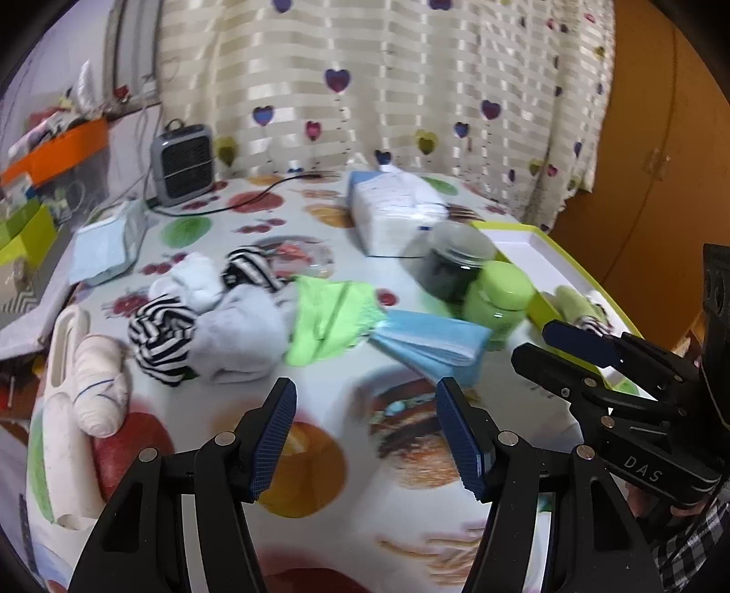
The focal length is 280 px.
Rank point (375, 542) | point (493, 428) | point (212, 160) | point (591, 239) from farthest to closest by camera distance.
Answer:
point (591, 239)
point (212, 160)
point (375, 542)
point (493, 428)

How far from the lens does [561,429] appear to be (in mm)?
182

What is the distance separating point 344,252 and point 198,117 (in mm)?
445

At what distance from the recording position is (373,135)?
593mm

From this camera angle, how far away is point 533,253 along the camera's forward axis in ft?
1.275

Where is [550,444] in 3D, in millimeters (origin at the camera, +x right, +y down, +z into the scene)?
(151, 109, 172)

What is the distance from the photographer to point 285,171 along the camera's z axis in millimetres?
556

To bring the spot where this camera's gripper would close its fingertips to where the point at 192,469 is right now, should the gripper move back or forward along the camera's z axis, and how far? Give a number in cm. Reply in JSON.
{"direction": "back", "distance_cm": 6.8}

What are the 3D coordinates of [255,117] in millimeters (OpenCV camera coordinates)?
(-219, -391, 441)

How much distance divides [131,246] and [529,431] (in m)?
0.456

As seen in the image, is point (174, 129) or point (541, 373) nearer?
point (541, 373)

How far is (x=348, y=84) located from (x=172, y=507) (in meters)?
0.730

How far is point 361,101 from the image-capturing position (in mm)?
524

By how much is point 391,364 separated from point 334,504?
0.375ft

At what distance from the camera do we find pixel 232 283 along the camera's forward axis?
7.76 inches

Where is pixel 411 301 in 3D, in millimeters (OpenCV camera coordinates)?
(46, -8, 272)

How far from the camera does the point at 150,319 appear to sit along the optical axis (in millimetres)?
172

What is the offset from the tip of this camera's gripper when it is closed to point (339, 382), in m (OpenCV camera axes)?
(-0.018, 0.018, 0.070)

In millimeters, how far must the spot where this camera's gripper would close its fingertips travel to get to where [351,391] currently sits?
70

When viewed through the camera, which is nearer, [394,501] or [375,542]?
[375,542]

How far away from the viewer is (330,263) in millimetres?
299

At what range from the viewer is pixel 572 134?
620 millimetres

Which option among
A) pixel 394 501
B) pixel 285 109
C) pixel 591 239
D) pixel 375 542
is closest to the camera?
pixel 375 542

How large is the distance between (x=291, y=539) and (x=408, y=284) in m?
0.249

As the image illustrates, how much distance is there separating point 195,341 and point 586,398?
0.746ft

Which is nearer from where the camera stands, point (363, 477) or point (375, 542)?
point (375, 542)

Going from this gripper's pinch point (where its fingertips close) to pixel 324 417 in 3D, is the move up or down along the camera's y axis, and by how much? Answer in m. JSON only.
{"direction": "down", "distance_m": 0.037}
